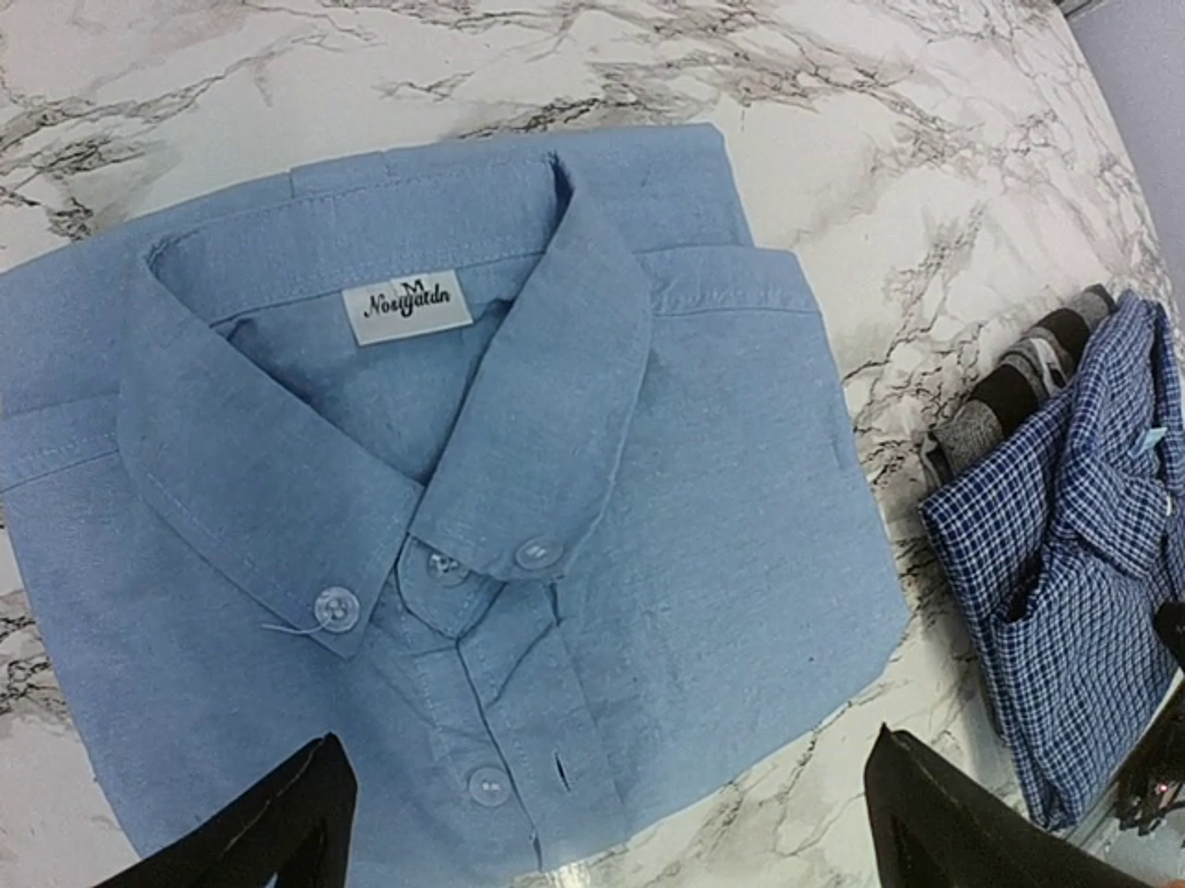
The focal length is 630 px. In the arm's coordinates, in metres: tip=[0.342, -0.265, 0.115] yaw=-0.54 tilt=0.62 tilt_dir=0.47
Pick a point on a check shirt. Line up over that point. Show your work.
Check shirt: pixel (1056, 537)
Where the gripper would land: (514, 676)
Error right in the image ≈ 0.231 m
Error up in the image ≈ 0.027 m
Image right, in the arm's axes = (cos(yaw), sin(yaw)) = (cos(-0.54), sin(-0.54)) = (0.858, -0.514)
Image up, in the arm's axes = (-sin(yaw), cos(yaw)) = (0.514, 0.858)
Move = error right × image right + error up × image up = 0.231 × (0.858, -0.514) + 0.027 × (0.514, 0.858) = (0.212, -0.096) m
Target = tip + move = (0.342, -0.265) + (0.212, -0.096) = (0.554, -0.361) m
Distance to move = √(0.212² + (-0.096)²) = 0.233 m
Lined up to begin with (within 0.02 m)? 0.233 ≥ 0.02, so no
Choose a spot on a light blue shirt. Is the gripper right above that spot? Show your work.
Light blue shirt: pixel (565, 535)
Where the gripper would land: (514, 676)
Error right in the image ≈ 0.011 m
Error up in the image ≈ 0.039 m
Image right, in the arm's axes = (cos(yaw), sin(yaw)) = (cos(-0.54), sin(-0.54)) = (0.858, -0.514)
Image up, in the arm's axes = (-sin(yaw), cos(yaw)) = (0.514, 0.858)
Move = error right × image right + error up × image up = 0.011 × (0.858, -0.514) + 0.039 × (0.514, 0.858) = (0.029, 0.028) m
Target = tip + move = (0.342, -0.265) + (0.029, 0.028) = (0.371, -0.237) m
Distance to move = √(0.029² + 0.028²) = 0.040 m
Lined up (within 0.02 m)? 0.040 ≥ 0.02, so no
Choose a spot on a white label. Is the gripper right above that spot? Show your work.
White label: pixel (417, 304)
Where the gripper would land: (514, 676)
Error right in the image ≈ -0.027 m
Error up in the image ≈ 0.101 m
Image right, in the arm's axes = (cos(yaw), sin(yaw)) = (cos(-0.54), sin(-0.54)) = (0.858, -0.514)
Image up, in the arm's axes = (-sin(yaw), cos(yaw)) = (0.514, 0.858)
Move = error right × image right + error up × image up = -0.027 × (0.858, -0.514) + 0.101 × (0.514, 0.858) = (0.029, 0.101) m
Target = tip + move = (0.342, -0.265) + (0.029, 0.101) = (0.371, -0.164) m
Distance to move = √(0.029² + 0.101²) = 0.105 m
Lined up (within 0.02 m)? 0.105 ≥ 0.02, so no
